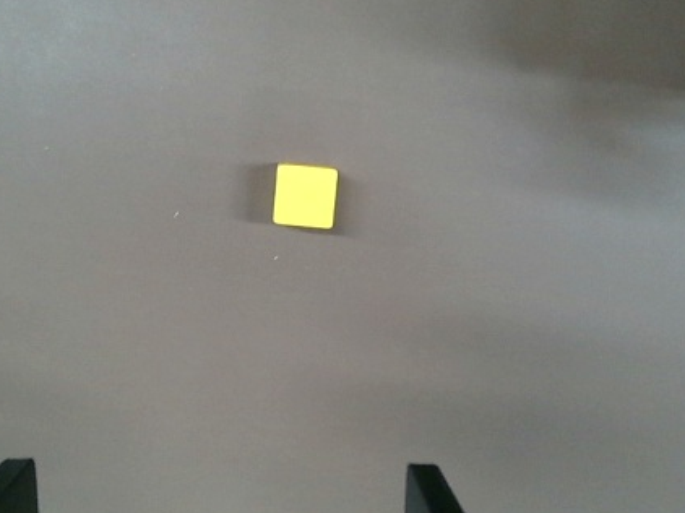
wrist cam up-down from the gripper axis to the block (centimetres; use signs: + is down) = -6.3
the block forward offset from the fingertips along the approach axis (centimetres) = 36.6
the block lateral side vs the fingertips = right
